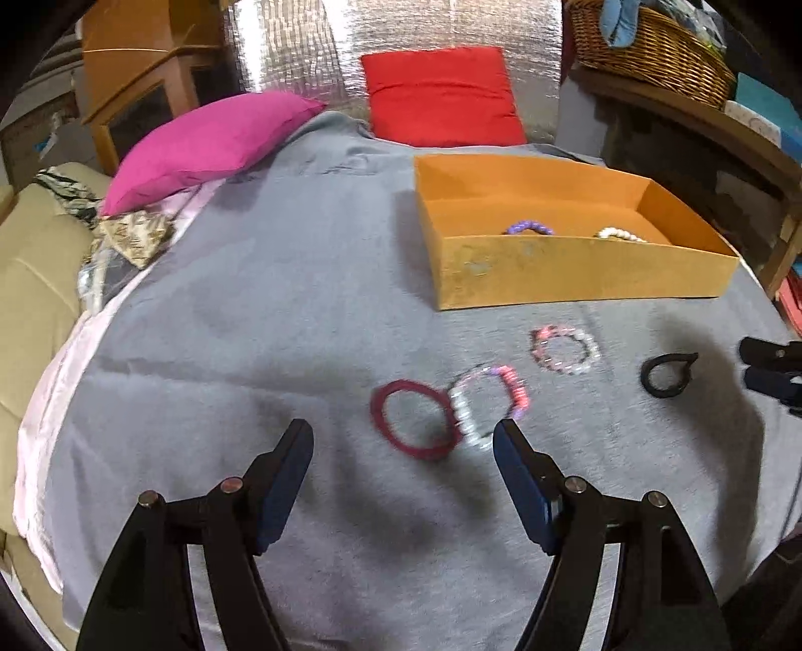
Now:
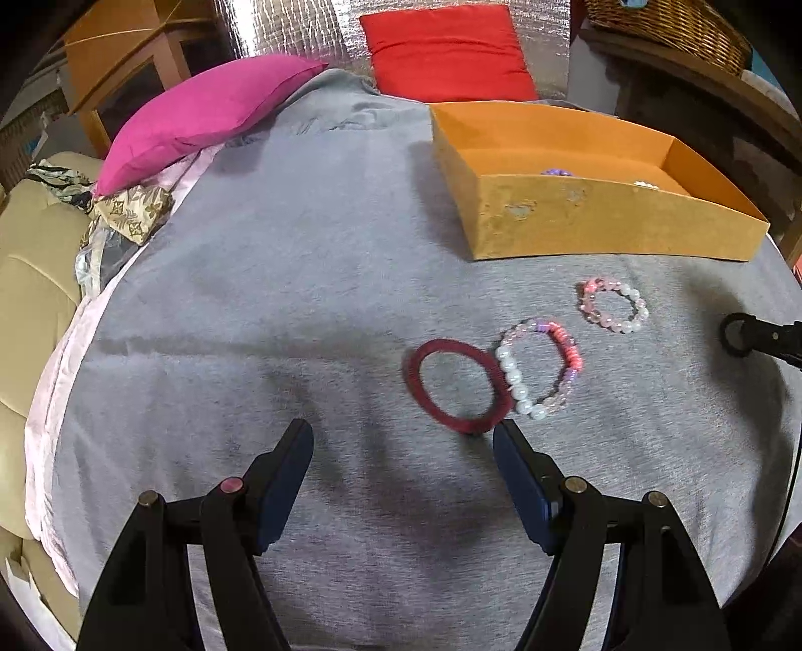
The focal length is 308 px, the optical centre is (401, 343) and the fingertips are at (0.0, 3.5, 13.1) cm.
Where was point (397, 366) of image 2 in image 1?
[366, 401]
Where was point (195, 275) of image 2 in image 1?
[194, 305]
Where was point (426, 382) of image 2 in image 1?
[389, 416]
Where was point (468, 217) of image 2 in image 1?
[435, 270]
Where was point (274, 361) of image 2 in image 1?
[263, 392]
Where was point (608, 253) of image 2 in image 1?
[566, 301]
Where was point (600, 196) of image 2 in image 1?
[558, 251]
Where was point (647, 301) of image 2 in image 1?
[601, 344]
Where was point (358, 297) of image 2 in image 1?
[339, 338]
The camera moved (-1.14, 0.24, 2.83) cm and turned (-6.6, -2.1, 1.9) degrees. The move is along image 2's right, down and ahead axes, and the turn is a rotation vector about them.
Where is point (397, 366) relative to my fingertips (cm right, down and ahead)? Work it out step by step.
Same point in image 1: (366, 401)
Lens distortion: small
Without the rotation = (366, 401) rotated by (6.6, 2.1, -1.9) degrees = (379, 366)
Shift in x = 379 - 397 = -18 px
Pixels from centre = 379 - 401 = -22 px
Depth = (focal length × move right - pixels from centre × move ahead) / shift = (308 × (-1.14) - (-22) × 2.83) / (-18) = (-351.12 - (-62.26)) / (-18) = -288.86 / (-18) = 16.0 cm
Right of the camera = (x - centre x) × depth / focal length = (397 - 401) × 16.0 / 308 = -0.2 cm
Down from the camera = (y - centre y) × depth / focal length = (366 - 343) × 16.0 / 308 = 1.2 cm
Offset = (right, down, depth) - fingertips = (-0.2, 1.2, 16.0) - (0.0, 3.5, 13.1) = (-0.2, -2.3, 2.9) cm
If I closed now, would that point be between the fingertips? no
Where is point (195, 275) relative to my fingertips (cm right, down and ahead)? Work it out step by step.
Same point in image 1: (194, 305)
Lens distortion: too large to triangulate
Estimated depth ≈ 24.0 cm
Right of the camera ≈ -19.5 cm
Down from the camera ≈ -6.5 cm
Offset = (right, down, depth) - fingertips = (-19.5, -6.5, 24.0) - (0.0, 3.5, 13.1) = (-19.5, -10.0, 10.9) cm
If I closed now, would that point be between the fingertips? no
